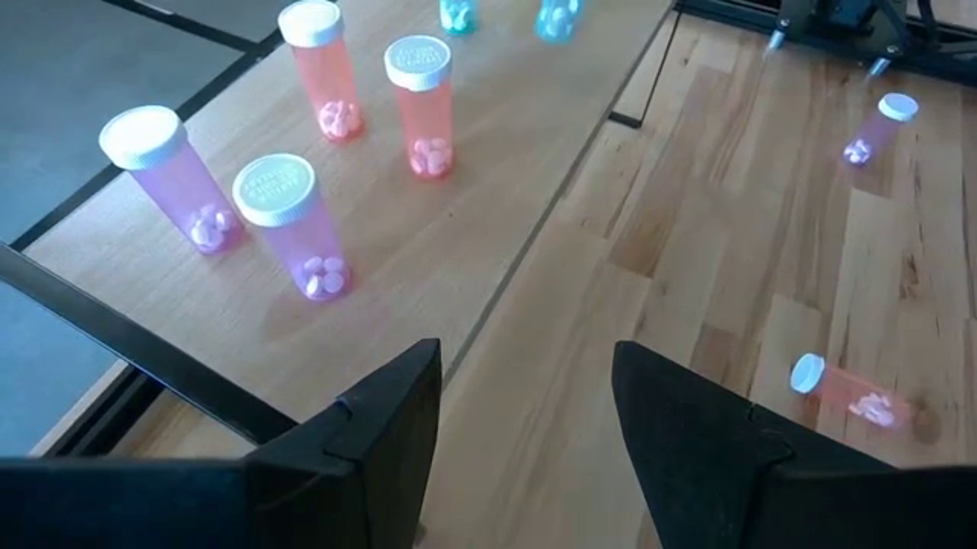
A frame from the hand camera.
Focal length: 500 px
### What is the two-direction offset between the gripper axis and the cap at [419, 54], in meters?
You'd move 0.04 meters to the left and 0.07 meters up.

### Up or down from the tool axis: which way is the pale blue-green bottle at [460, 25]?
You'd move up.

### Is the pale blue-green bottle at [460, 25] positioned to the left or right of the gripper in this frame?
My answer: left.

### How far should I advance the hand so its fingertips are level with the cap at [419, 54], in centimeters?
That'd be 12 centimeters.

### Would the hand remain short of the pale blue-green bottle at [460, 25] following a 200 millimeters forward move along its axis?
Yes.

